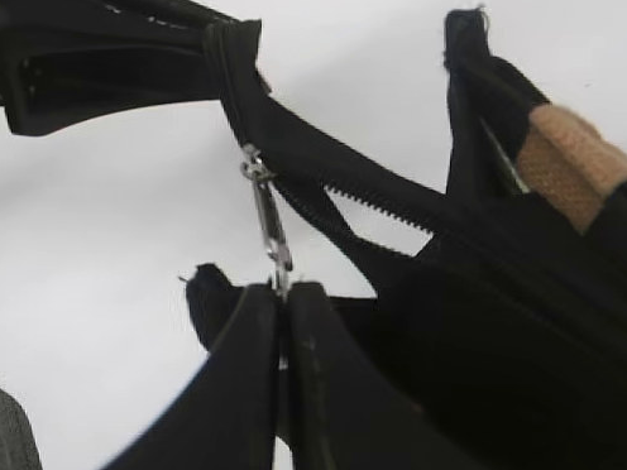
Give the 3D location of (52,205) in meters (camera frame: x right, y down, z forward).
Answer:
(-0.175, -0.020, 0.412)

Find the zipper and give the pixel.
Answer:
[267,221]

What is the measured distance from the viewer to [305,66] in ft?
1.280

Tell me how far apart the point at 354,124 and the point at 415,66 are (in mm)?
50

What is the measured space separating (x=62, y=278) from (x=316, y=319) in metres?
0.326

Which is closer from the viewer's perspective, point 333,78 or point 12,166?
point 333,78

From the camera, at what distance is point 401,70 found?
36.8 centimetres

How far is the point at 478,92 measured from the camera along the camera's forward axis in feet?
0.512

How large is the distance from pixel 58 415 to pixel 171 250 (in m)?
0.111

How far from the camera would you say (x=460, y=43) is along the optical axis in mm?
157

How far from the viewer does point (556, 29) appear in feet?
1.140

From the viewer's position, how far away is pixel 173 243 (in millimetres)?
373

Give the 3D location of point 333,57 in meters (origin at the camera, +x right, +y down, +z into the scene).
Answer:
(0.012, -0.112, 0.386)

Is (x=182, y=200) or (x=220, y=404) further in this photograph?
(x=182, y=200)

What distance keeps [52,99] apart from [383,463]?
182 millimetres

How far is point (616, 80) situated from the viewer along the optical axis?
32.6 cm

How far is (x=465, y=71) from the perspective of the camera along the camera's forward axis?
15.6 cm

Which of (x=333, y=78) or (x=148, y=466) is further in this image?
(x=333, y=78)
